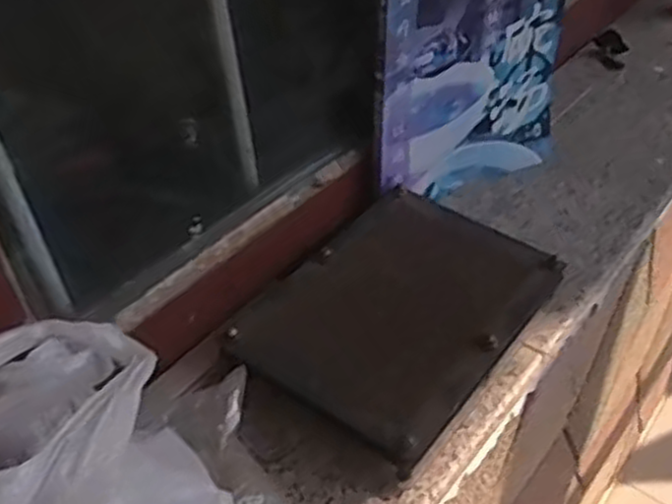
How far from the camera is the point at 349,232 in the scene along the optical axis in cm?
54.5

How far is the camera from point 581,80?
81.5 cm

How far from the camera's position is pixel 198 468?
35.8cm

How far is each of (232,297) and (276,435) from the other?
105 mm

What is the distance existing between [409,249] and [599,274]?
0.16 meters

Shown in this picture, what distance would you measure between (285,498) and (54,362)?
6.27 inches

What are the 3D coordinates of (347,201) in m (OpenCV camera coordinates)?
(0.010, -0.037, 0.570)

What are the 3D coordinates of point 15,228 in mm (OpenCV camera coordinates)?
(-168, -12, 432)

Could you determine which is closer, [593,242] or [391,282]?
[391,282]

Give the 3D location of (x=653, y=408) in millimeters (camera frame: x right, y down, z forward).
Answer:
(713, 349, 1646)

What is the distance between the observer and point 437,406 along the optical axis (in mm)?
451

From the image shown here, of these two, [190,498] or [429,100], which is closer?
[190,498]

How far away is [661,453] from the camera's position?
1.64 m

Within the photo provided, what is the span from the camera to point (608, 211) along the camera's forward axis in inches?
24.76

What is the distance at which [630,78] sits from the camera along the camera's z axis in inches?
30.78

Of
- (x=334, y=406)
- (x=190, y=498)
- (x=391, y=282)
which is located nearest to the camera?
(x=190, y=498)

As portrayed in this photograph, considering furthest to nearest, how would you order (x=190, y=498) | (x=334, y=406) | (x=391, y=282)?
1. (x=391, y=282)
2. (x=334, y=406)
3. (x=190, y=498)

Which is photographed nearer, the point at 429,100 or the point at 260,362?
the point at 260,362

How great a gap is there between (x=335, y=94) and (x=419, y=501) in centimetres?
42.2

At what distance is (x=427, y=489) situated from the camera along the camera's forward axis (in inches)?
17.49

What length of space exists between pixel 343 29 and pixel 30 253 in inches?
14.91

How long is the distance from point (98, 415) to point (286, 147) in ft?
1.61

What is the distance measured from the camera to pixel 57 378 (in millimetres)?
359
